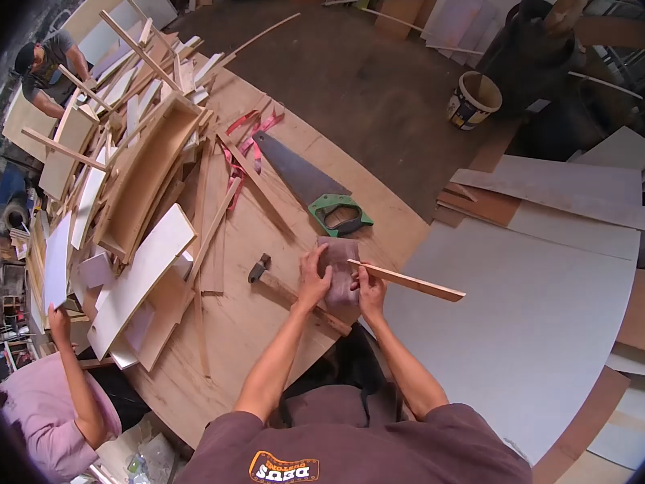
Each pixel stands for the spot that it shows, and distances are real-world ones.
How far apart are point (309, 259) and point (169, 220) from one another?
1.270 ft

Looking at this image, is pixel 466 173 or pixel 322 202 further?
pixel 466 173

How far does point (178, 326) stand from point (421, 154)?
5.351 feet

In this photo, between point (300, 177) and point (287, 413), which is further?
point (300, 177)

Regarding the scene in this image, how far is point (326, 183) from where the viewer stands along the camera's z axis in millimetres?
680

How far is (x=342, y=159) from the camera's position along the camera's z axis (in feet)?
2.262

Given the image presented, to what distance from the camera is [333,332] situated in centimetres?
64.4

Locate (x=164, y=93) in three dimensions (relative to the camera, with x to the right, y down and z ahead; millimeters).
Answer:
(-592, -531, 648)

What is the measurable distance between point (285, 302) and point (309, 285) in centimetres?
12.5

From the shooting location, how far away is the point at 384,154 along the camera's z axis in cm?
154.5

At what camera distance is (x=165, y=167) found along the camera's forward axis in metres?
0.562

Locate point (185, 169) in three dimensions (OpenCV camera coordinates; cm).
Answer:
(-44.5, -22.8, 68.5)

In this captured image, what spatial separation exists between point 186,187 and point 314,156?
0.417 m

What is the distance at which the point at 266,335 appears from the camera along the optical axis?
0.657 meters

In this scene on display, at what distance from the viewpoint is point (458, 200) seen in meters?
1.302

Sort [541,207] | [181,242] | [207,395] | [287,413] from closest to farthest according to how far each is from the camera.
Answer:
[287,413] < [181,242] < [207,395] < [541,207]

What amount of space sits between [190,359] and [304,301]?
0.463 metres

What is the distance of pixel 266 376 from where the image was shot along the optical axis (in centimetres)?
39.7

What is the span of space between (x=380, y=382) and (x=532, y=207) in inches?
43.62

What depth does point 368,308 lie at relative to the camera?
545mm

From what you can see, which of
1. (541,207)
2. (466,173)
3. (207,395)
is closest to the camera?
(207,395)

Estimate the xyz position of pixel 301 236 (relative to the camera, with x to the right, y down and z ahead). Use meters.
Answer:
(-0.057, -0.014, 0.671)

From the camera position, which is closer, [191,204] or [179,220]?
[179,220]
